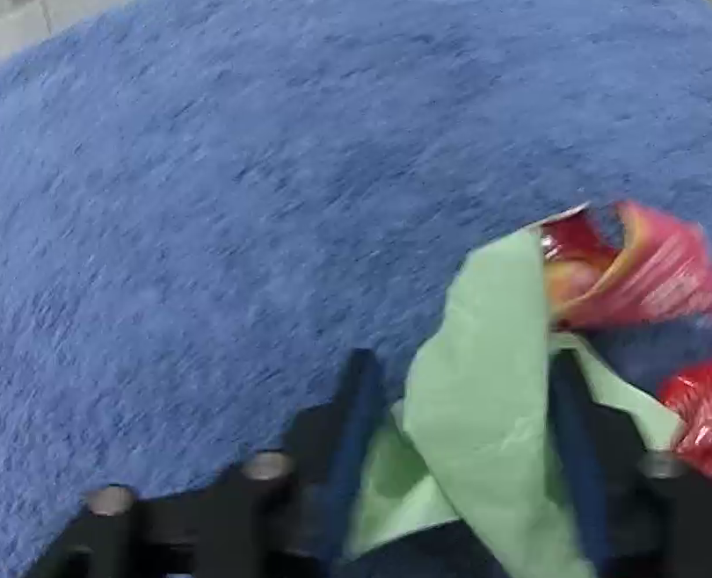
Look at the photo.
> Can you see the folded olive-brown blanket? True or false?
False.
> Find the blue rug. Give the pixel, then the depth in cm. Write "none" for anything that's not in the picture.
(210, 176), 16.7 cm
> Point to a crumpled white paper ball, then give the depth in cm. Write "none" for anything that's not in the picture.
none
